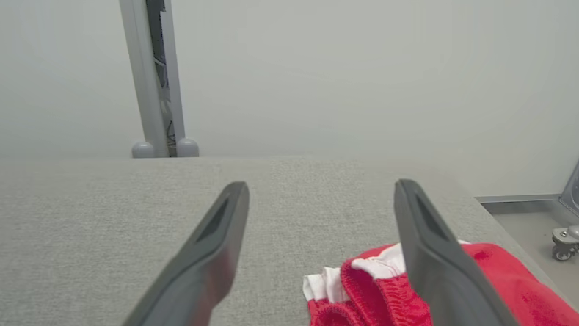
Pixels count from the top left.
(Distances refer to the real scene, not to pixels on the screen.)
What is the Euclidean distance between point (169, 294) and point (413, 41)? approx. 27.0 in
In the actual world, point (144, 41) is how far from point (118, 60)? approx. 2.2 in
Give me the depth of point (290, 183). approx. 14.6 in
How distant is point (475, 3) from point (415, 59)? approx. 5.6 in
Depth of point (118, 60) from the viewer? approx. 24.4 in
